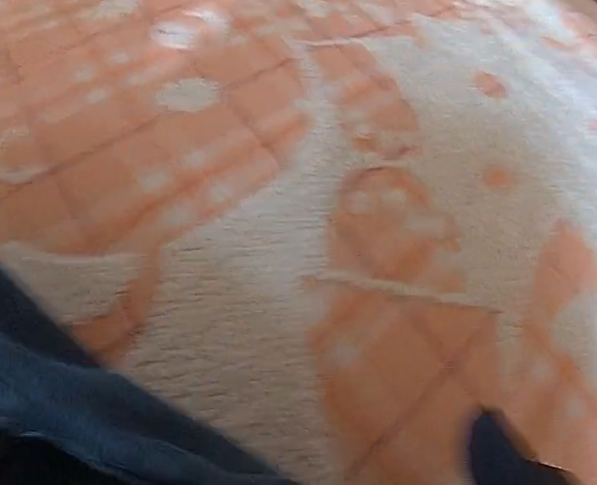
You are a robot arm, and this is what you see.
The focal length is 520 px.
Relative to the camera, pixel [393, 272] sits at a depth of 7 inches.
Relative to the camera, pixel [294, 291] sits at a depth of 7 inches.
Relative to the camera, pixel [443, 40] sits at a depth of 12 inches.
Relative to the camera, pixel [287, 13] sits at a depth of 11 inches.
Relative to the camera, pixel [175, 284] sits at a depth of 7 inches.
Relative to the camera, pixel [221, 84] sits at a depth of 9 inches.
